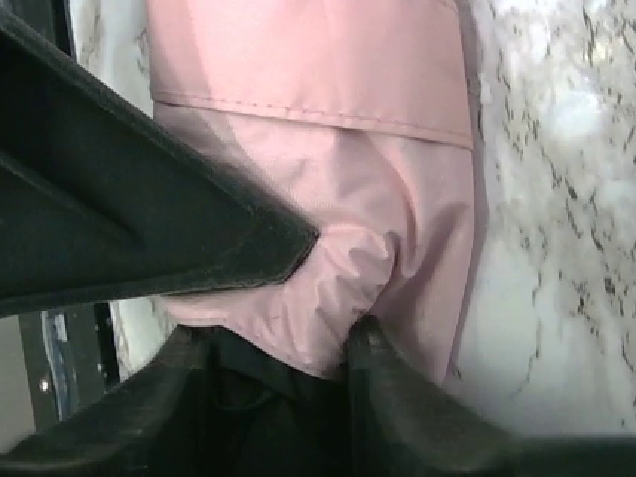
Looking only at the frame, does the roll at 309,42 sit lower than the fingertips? no
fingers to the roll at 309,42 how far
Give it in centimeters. 7.0 cm
